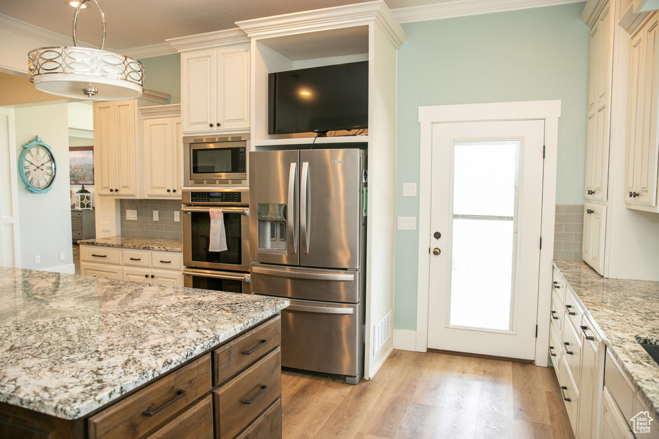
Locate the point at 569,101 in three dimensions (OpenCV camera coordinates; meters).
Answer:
(1.83, -0.90, 3.23)

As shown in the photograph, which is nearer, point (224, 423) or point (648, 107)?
point (224, 423)

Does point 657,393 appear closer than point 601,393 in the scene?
Yes

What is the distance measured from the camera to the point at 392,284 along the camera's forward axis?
12.0ft

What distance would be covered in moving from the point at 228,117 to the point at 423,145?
5.40 feet

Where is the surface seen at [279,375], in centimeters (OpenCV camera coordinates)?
(-22, 70, 190)

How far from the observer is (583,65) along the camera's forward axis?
125 inches

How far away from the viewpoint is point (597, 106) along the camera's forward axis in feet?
9.40

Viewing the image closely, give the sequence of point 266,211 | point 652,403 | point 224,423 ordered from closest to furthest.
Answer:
point 652,403 < point 224,423 < point 266,211

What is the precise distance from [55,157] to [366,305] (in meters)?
5.66

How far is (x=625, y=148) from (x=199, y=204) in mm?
3064

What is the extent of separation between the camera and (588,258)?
3.03m

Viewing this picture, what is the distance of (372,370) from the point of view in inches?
126

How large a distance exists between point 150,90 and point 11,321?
3.15 meters

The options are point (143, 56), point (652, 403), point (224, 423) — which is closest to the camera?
point (652, 403)

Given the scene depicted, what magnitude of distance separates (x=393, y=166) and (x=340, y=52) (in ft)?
3.56

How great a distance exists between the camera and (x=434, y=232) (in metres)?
3.61

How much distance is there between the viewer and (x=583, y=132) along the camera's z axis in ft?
10.6

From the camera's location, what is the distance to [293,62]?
3881 mm

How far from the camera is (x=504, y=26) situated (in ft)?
11.0

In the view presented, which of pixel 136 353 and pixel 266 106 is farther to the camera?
pixel 266 106

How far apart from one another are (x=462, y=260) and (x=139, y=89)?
2.79m

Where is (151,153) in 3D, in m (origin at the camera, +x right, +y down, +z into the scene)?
(-1.78, -0.66, 4.24)
